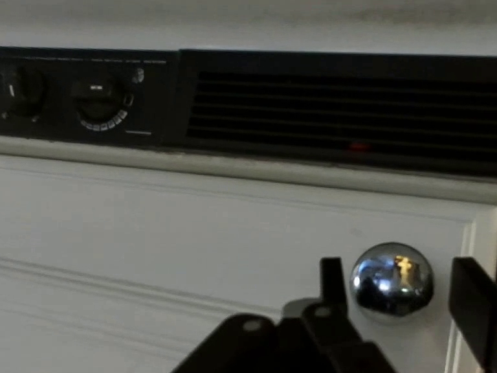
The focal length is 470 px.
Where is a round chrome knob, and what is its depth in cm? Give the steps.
Pixel: (391, 278)
Edges: (352, 270), (433, 287)
Size in pixels = √((433 − 352)² + (287 − 270)²) = 83 px
True size ≈ 3.1 cm
Distance from the camera = focal length × true size ÷ size in pixels = 470 × 3.1 ÷ 83 = 17.6 cm
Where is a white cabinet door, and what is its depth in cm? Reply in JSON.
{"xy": [142, 221], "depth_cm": 23.6}
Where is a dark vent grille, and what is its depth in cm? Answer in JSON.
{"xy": [446, 116], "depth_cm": 19.8}
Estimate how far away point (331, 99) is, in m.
0.213
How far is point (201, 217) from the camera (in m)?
0.228
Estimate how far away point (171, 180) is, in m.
0.240
